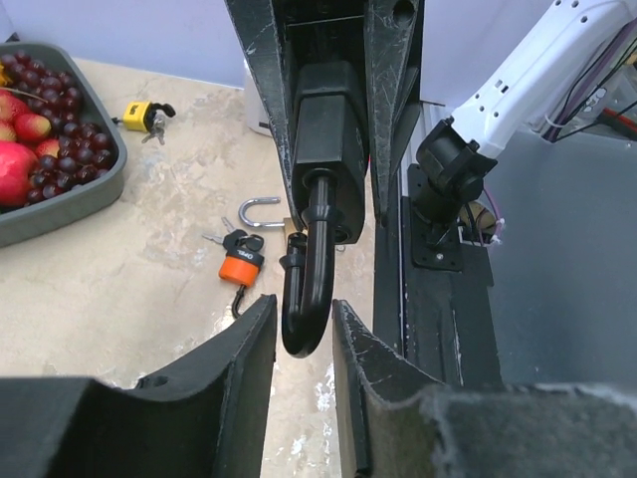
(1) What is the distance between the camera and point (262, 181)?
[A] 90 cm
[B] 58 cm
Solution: [B] 58 cm
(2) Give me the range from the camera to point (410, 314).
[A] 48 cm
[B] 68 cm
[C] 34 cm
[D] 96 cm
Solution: [A] 48 cm
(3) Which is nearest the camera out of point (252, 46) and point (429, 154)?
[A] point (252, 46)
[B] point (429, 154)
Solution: [A] point (252, 46)
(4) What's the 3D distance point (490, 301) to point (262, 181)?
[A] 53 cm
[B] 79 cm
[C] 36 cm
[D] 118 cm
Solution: [C] 36 cm
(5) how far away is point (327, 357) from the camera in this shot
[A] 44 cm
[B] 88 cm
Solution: [A] 44 cm
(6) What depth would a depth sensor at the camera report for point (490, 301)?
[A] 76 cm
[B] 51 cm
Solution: [B] 51 cm
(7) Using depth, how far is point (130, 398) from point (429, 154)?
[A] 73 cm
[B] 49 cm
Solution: [B] 49 cm
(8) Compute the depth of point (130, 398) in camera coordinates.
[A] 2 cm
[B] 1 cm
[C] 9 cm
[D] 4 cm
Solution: [D] 4 cm
